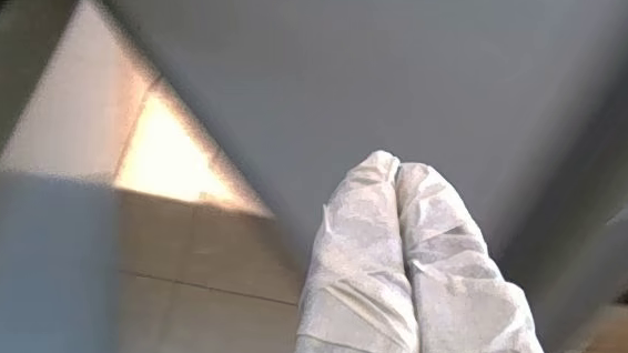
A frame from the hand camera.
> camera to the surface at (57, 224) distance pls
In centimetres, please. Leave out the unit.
69.3
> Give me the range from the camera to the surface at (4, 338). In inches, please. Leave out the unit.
22.9
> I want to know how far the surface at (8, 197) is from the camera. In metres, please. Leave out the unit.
0.551
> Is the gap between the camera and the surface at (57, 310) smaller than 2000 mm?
Yes
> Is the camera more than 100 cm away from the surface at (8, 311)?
No
